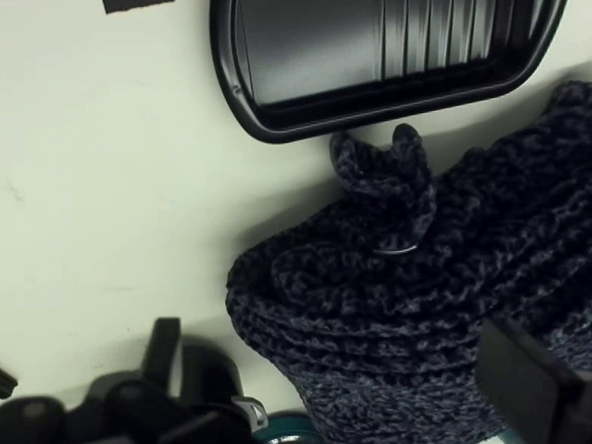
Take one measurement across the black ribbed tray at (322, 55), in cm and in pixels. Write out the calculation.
Actual span ≈ 24.6 cm
Opposite edges: (215, 69), (535, 69)
Apparent span = 535 − 215 = 320 px
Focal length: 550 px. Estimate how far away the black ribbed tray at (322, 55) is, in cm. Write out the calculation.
Distance = focal length × actual span / apparent span = 550 × 24.6 / 320 = 42.3 cm
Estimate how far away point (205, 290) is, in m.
0.552
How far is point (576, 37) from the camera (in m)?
0.445
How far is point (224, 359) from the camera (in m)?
0.594
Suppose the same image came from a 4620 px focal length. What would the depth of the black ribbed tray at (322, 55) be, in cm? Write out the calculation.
Distance = focal length × actual span / apparent span = 4620 × 24.6 / 320 = 355.2 cm
